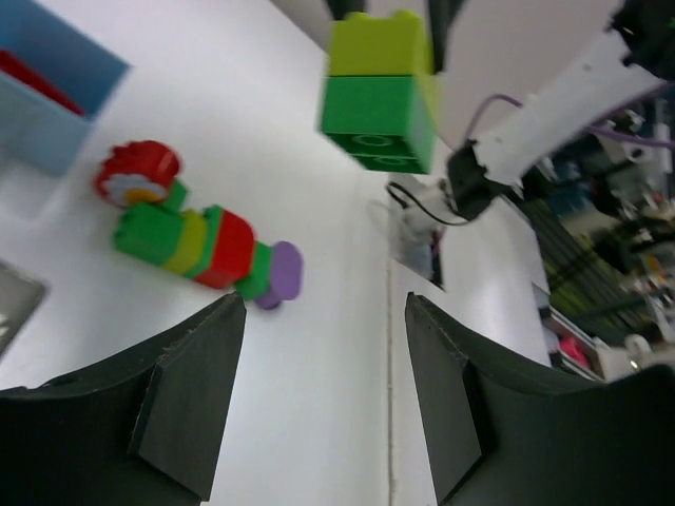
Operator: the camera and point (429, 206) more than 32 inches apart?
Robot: No
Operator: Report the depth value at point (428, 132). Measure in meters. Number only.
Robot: 0.164
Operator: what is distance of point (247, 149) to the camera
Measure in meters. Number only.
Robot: 0.473
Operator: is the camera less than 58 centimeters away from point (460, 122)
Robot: No
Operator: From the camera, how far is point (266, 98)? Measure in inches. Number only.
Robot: 21.1
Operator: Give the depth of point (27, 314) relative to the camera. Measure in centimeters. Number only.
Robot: 21.5
